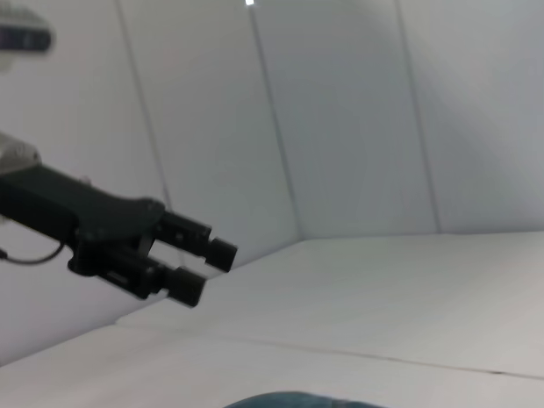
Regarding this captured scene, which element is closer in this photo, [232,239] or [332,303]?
[332,303]

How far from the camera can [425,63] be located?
3.426ft

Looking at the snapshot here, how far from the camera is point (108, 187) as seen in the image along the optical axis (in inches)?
39.47

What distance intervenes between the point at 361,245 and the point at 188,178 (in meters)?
0.417

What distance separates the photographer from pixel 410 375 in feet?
1.712

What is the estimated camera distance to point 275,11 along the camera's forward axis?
124.5 cm

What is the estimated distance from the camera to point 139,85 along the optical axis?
41.99 inches

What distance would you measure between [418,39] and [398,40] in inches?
1.63

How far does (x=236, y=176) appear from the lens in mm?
1223

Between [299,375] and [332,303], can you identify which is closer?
[299,375]

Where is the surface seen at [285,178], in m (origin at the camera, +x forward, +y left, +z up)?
(1.341, -0.034, 0.065)

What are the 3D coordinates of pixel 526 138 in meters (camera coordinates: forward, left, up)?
(0.958, -0.459, 0.119)

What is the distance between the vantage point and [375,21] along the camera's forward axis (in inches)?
42.98

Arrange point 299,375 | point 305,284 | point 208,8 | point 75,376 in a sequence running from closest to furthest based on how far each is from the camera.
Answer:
point 299,375
point 75,376
point 305,284
point 208,8

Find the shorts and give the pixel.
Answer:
[293,403]

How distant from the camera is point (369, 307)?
29.74 inches

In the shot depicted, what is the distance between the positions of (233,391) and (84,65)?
0.691 m

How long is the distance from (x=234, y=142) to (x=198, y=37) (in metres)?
0.242
